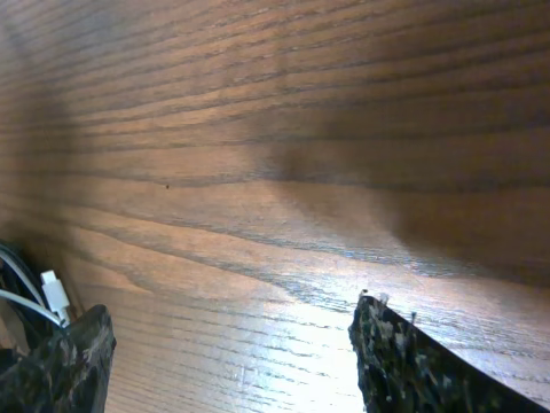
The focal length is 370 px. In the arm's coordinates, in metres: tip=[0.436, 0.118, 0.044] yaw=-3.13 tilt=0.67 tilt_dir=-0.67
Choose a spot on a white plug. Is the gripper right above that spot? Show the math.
White plug: at (55, 293)
Going straight down, the gripper lands at: (297, 294)
Gap right in the image ~ -0.142 m
Gap up in the image ~ -0.019 m
Image right, in the arm's axes = (cos(yaw), sin(yaw)) = (cos(-3.13), sin(-3.13)) = (-1.000, -0.012)
Image up, in the arm's axes = (-sin(yaw), cos(yaw)) = (0.012, -1.000)
Move = gap right * image right + gap up * image up = -0.142 * (-1.000, -0.012) + (-0.019) * (0.012, -1.000) = (0.142, 0.021) m
New position = tip + move = (0.436, 0.118) + (0.142, 0.021) = (0.578, 0.139) m
Length of the move = sqrt(0.142**2 + 0.021**2) = 0.144 m
Lined up (within 0.02 m)? 0.144 >= 0.02, so no
